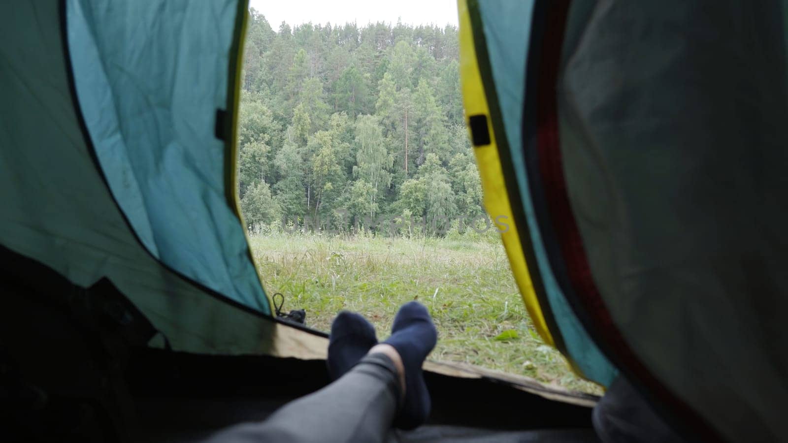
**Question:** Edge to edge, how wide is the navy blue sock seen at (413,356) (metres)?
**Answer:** About 0.073 m.

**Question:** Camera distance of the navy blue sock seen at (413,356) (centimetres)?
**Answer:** About 103.2 cm.

